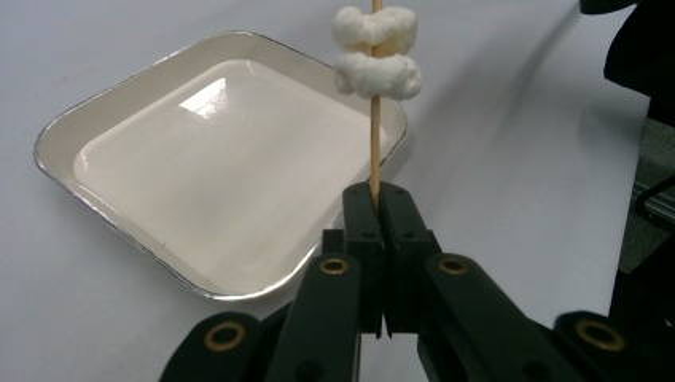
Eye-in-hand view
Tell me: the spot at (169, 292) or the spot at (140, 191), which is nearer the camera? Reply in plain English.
The spot at (169, 292).
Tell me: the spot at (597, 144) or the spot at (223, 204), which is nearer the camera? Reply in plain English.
The spot at (223, 204).
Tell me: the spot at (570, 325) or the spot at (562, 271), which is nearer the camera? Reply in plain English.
The spot at (570, 325).
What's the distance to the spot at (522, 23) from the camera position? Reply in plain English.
Somewhere near 319 millimetres.
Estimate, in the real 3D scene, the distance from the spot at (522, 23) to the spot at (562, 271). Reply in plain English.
Straight line: 256 millimetres.
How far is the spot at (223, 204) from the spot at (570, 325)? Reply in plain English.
Approximately 151 millimetres.
